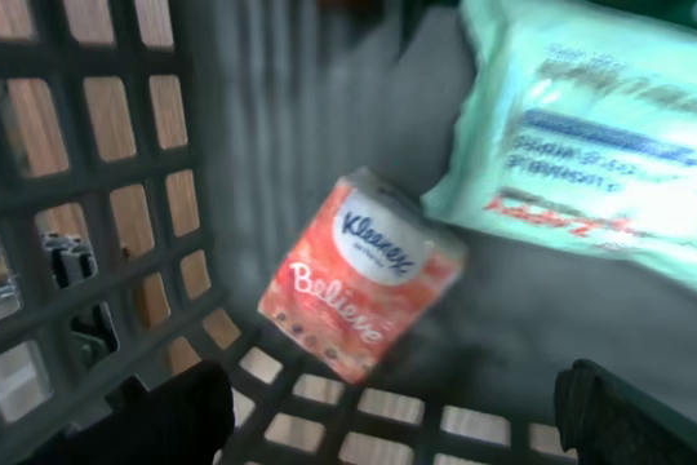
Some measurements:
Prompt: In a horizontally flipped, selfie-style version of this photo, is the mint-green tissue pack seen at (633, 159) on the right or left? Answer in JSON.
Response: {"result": "left"}

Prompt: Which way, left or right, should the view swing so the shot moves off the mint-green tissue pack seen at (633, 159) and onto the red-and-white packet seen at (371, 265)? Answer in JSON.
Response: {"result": "left"}

